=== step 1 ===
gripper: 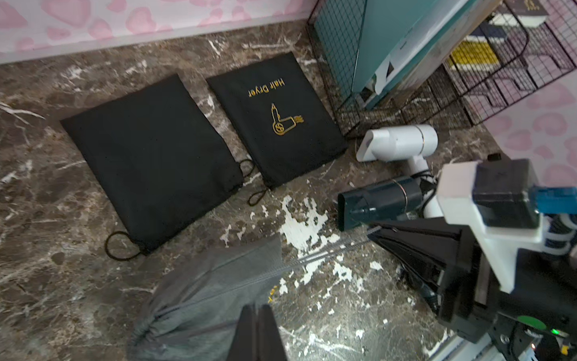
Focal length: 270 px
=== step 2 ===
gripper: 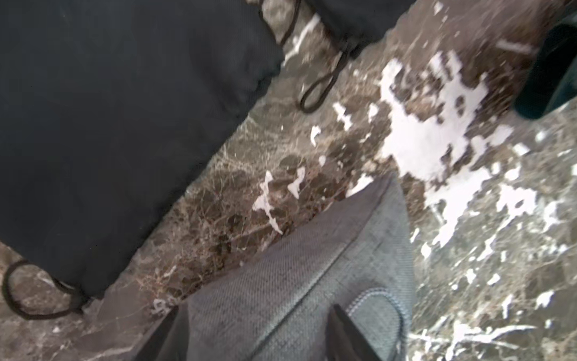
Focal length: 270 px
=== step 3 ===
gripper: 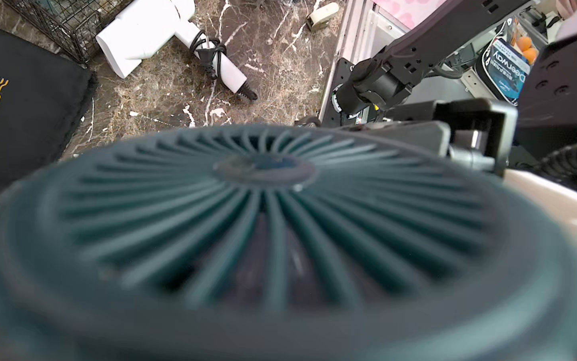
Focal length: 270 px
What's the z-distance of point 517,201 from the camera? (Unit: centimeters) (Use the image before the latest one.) 25.0 cm
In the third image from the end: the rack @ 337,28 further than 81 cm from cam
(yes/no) No
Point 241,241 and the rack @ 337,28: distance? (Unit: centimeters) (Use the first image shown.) 45.8 cm
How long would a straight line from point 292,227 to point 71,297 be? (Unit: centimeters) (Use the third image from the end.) 33.8 cm
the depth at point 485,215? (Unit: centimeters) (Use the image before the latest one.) 24.4 cm
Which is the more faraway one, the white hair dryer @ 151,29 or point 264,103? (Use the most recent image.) Point 264,103
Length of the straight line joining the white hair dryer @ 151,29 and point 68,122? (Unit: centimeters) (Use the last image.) 16.8 cm
